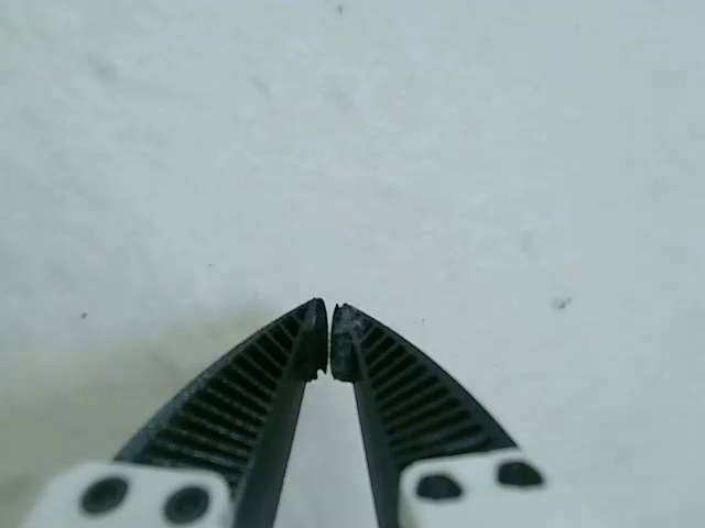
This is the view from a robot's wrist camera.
Of pixel column 581, row 99 and pixel column 290, row 218, nearest the camera position is pixel column 290, row 218.
Going straight from pixel column 581, row 99 to pixel column 553, row 447 covers 12 centimeters.
The picture puts pixel column 553, row 447 at a depth of 17 centimeters.
From the lens, pixel column 25, row 216 is about 14 centimeters away.
The distance between the lens and pixel column 288, row 287 is 15 centimeters.
In this image, the depth of pixel column 625, row 464 is roughly 17 centimeters.
